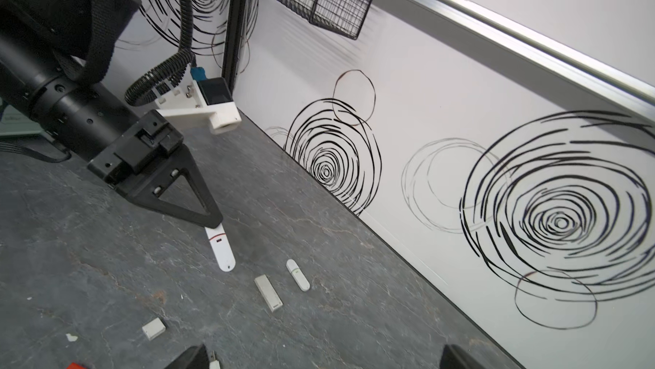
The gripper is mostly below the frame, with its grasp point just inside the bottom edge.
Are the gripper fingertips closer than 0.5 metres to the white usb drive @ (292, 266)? Yes.
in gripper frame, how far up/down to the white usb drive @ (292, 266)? Down: 0.174 metres.
